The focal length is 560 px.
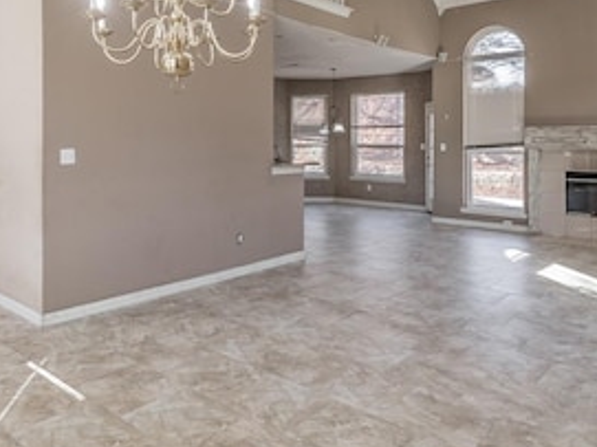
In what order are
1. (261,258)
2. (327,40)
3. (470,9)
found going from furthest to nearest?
(470,9) → (327,40) → (261,258)

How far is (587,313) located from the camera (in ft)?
15.6

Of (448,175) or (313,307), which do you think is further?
(448,175)

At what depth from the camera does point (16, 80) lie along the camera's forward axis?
12.9 ft

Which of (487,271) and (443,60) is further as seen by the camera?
(443,60)

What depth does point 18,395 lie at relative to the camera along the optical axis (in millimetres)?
2929

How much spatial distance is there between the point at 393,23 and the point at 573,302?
441 cm

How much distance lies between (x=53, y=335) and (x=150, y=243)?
3.57 ft

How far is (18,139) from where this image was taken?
395 cm

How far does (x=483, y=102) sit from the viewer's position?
8678 mm

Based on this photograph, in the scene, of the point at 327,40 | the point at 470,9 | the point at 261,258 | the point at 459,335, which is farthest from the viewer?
the point at 470,9

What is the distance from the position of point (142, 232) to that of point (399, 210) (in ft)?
22.5

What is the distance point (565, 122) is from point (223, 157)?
17.2ft

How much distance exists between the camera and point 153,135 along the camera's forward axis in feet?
14.6

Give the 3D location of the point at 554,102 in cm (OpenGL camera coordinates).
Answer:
(343, 173, -806)

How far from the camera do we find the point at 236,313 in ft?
14.4

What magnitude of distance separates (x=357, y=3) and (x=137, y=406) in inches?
227

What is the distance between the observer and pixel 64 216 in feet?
12.9

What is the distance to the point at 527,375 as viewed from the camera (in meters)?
3.52

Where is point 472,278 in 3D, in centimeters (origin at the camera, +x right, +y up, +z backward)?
(158, -45, -573)

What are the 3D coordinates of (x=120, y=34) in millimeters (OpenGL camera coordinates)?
(-1434, 1519, -4186)

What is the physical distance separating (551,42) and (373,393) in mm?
6605
